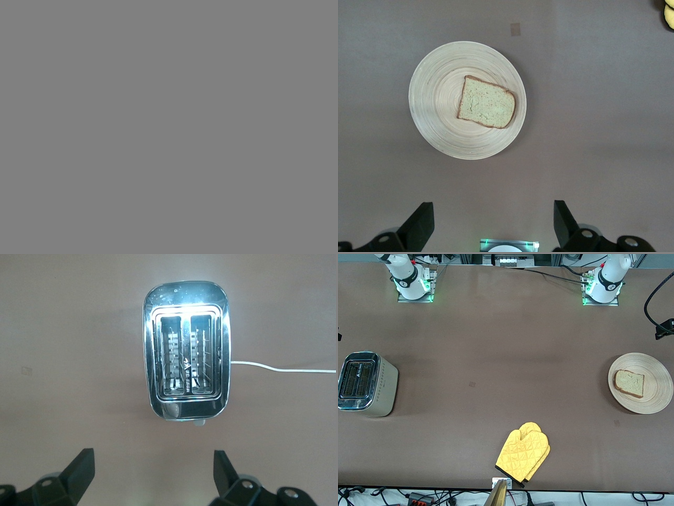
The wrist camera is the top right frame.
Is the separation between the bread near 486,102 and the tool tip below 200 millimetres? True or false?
false
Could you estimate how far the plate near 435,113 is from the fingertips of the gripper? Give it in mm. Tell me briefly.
Distance from the fingertips to the plate near 435,113: 439 millimetres.
